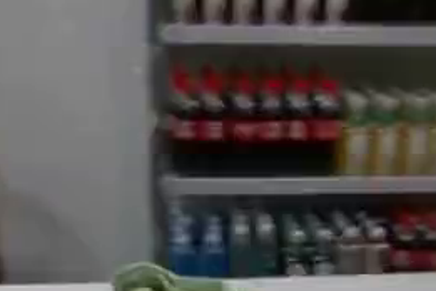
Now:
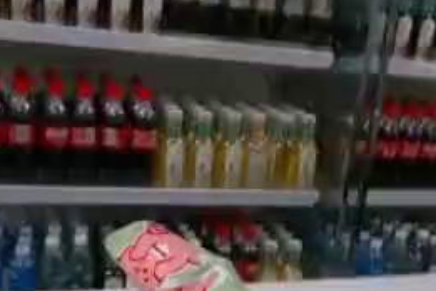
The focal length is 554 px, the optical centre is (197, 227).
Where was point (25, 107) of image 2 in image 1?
[215, 105]
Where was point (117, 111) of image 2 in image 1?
[302, 103]
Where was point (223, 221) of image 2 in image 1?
[405, 209]
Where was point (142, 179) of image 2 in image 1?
[327, 169]
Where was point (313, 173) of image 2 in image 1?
out of view
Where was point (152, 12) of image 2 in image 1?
[338, 4]
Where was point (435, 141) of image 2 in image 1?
out of view
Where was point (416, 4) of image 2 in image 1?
out of view
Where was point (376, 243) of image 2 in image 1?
out of view
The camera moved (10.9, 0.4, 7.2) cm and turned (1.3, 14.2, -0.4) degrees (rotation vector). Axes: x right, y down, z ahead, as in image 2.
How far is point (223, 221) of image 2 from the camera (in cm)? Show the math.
Match in image 1: (405, 209)
Lens distortion: small
With the camera's turn undone = (405, 209) rotated by (-1.3, -14.2, 0.4) degrees = (259, 223)
Disparity in x = 259 - 223 = 36 px
Pixels from centre = 259 - 197 = 62 px
Depth = (focal length × move right - pixels from centre × move ahead) / disparity = (554 × 10.9 - 62 × 7.2) / 36 = (6038.6 - 446.4) / 36 = 5592.2 / 36 = 155.3 cm
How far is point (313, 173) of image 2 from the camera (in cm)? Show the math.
Match in image 1: out of view, so can't triangulate
Depth by eye ≈ 150.4 cm
